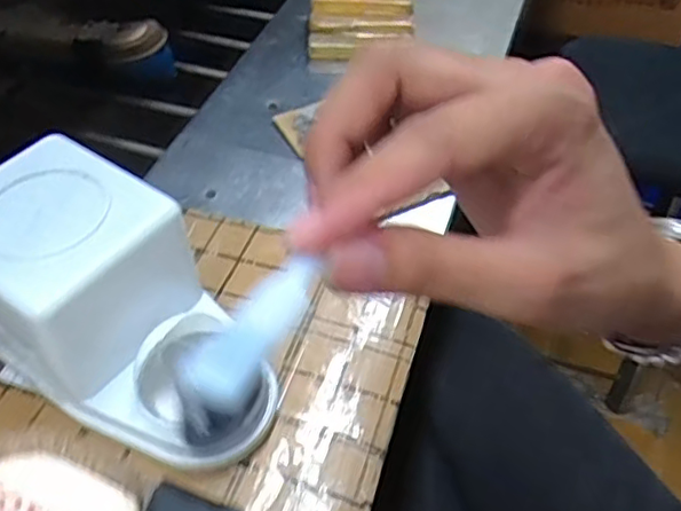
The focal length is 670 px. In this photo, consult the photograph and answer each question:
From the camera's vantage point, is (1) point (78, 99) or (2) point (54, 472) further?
(1) point (78, 99)

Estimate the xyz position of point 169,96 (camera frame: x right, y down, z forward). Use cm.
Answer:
(-17.0, -15.8, 66.6)

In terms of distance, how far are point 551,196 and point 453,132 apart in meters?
0.039

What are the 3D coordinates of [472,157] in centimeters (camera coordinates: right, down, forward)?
(3.3, -2.5, 17.2)

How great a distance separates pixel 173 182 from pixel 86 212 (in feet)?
0.597

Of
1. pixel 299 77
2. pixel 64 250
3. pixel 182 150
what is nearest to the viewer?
pixel 64 250

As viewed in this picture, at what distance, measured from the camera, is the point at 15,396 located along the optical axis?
386 millimetres

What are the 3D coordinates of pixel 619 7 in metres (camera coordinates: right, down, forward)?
(0.540, -0.480, 1.322)

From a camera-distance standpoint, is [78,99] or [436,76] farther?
[78,99]

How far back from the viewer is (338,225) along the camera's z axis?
0.162 m

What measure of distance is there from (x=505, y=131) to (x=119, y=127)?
0.595m

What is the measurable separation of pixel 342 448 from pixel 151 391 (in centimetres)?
10.9

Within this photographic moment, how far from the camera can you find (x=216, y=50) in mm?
723

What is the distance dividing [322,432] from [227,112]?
0.320 meters

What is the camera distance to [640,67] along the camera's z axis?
0.920 metres

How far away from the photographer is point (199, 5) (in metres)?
0.785

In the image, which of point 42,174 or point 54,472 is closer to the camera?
point 54,472

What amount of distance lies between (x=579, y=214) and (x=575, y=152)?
0.018 m

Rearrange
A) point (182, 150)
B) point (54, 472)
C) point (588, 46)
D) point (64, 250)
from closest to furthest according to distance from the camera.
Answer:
1. point (54, 472)
2. point (64, 250)
3. point (182, 150)
4. point (588, 46)

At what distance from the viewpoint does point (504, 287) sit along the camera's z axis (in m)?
0.177

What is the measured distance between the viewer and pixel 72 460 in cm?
18.2

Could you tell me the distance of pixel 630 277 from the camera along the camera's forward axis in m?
0.195

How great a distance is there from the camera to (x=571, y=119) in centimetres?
18.2
